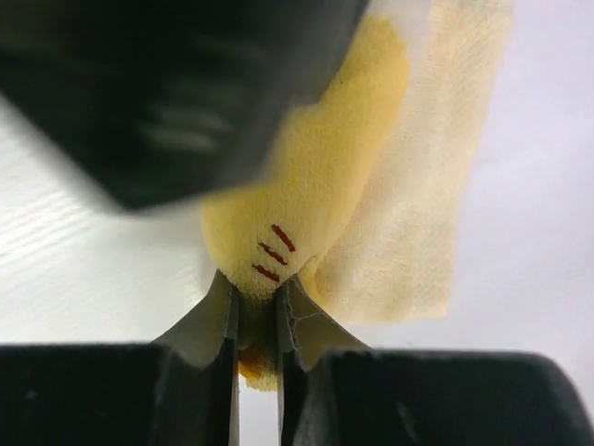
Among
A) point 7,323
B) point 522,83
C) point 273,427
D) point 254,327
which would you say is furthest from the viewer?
point 273,427

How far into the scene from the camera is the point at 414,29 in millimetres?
142

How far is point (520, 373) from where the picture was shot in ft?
0.113

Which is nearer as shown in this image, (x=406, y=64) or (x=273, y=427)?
(x=406, y=64)

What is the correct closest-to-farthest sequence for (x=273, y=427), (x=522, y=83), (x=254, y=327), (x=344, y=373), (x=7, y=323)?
1. (x=344, y=373)
2. (x=254, y=327)
3. (x=7, y=323)
4. (x=522, y=83)
5. (x=273, y=427)

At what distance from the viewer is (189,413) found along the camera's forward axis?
4.6 cm

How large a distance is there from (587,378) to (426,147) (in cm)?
23.2

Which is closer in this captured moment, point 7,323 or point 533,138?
point 7,323

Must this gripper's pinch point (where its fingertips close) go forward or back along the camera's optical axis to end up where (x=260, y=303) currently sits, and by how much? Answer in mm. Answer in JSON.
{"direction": "back", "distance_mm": 29}

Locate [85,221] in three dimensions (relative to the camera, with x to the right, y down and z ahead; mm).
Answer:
(-74, 0, 134)

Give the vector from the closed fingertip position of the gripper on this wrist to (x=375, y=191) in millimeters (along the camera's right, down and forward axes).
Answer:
(46, -30, 17)

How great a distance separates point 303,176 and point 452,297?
0.121 meters

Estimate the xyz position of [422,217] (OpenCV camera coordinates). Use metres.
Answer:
(0.054, -0.002, 0.180)

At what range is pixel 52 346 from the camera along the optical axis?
0.108 ft

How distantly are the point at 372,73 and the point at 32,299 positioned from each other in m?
0.145

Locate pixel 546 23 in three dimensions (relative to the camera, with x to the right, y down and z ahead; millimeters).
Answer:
(94, -75, 159)

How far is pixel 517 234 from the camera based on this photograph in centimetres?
20.5

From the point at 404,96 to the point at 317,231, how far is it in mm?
59

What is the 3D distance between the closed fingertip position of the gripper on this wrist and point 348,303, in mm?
56

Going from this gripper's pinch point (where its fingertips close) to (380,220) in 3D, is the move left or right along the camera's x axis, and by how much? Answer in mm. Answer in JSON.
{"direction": "right", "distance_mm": 49}

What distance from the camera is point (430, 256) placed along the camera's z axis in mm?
191

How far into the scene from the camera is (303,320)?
90mm

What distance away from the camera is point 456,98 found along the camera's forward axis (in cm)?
15.8

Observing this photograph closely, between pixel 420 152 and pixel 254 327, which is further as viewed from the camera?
pixel 420 152

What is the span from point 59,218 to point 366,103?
0.112 metres

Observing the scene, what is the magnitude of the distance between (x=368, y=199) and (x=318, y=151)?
4.2 centimetres

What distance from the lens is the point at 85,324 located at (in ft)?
0.493
